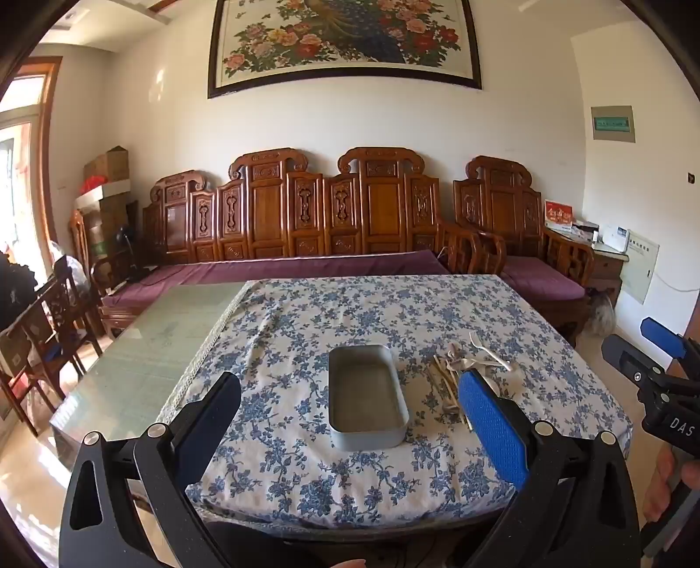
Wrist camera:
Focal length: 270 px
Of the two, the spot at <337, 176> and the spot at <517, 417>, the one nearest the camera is the spot at <517, 417>.
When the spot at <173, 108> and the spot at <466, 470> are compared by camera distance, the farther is the spot at <173, 108>.
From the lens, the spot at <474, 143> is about 1.4 m away.
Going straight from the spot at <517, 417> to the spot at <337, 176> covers 1.6 m.
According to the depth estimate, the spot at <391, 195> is 1.5 m from the camera.
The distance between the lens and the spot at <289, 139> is 1.4 m.
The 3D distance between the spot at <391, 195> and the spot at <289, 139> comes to 0.7 m.
